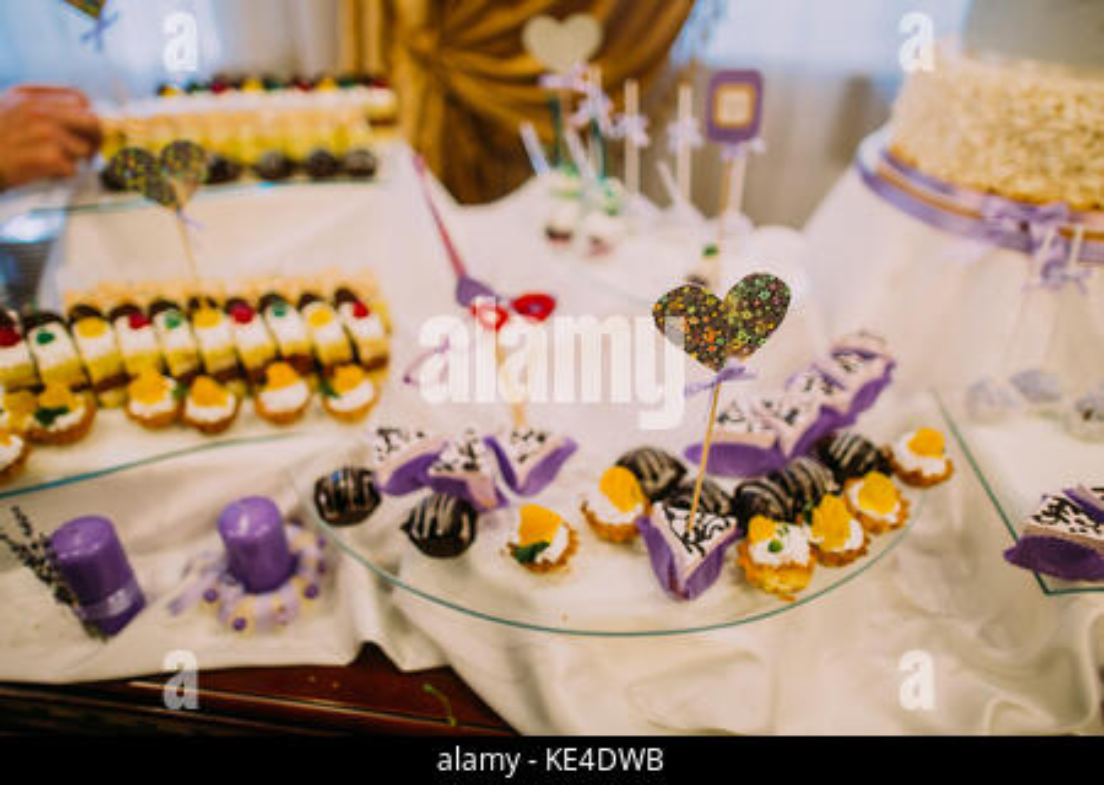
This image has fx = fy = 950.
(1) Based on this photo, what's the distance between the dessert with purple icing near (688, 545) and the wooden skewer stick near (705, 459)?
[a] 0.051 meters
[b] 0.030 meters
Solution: a
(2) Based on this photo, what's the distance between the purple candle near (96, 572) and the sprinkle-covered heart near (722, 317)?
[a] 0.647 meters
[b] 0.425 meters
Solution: b
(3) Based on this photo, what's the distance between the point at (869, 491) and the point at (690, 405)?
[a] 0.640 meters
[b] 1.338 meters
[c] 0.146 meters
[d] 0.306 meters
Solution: c
